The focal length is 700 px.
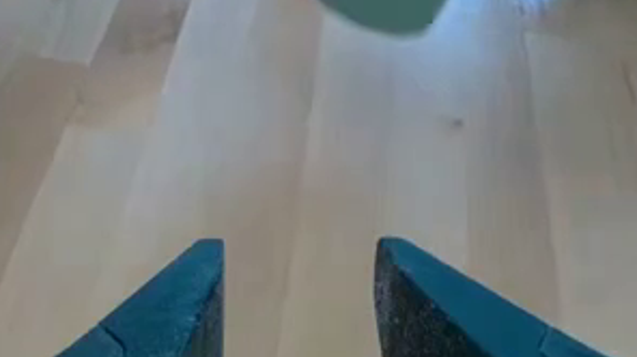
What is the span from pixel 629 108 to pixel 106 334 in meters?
0.47

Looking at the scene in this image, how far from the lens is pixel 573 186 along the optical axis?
434 mm

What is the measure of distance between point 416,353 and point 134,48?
392 mm

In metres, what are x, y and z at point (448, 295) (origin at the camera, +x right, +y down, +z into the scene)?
(0.015, 0.014, 0.087)

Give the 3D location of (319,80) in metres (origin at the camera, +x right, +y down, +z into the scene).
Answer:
(-0.001, -0.064, 0.452)

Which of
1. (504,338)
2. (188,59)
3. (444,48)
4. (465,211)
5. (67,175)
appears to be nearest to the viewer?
(504,338)

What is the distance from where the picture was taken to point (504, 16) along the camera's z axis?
52.1cm

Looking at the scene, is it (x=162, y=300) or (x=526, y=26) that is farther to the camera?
(x=526, y=26)

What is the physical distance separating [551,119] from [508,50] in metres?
0.06

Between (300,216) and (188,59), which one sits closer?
(300,216)

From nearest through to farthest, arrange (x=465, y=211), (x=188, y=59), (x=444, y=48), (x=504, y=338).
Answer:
1. (x=504, y=338)
2. (x=465, y=211)
3. (x=188, y=59)
4. (x=444, y=48)

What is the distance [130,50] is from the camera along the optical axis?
0.44 meters

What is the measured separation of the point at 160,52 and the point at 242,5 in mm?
75

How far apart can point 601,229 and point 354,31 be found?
20.0 cm

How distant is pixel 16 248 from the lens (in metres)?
0.35

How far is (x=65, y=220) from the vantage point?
0.36 meters

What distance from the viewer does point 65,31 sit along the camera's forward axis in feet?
1.45

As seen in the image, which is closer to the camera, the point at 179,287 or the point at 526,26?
the point at 179,287

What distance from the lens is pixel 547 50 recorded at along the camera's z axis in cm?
50.7

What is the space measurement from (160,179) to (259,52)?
0.401 feet

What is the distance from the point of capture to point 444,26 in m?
0.50

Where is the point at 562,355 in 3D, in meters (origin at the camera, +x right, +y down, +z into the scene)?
(0.024, 0.017, 0.073)

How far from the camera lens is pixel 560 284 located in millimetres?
392
